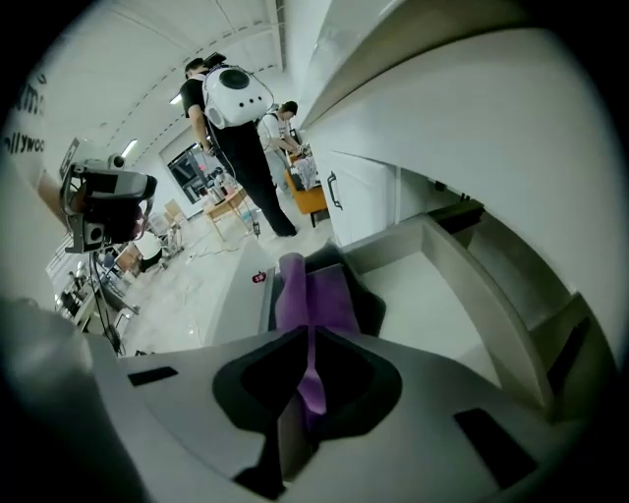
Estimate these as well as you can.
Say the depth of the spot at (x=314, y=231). About 50.5 inches
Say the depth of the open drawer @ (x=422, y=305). About 6.2 inches
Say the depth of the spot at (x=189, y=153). About 114.7 inches
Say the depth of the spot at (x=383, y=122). About 3.9 inches
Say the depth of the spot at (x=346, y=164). About 10.4 inches
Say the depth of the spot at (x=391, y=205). About 7.3 inches
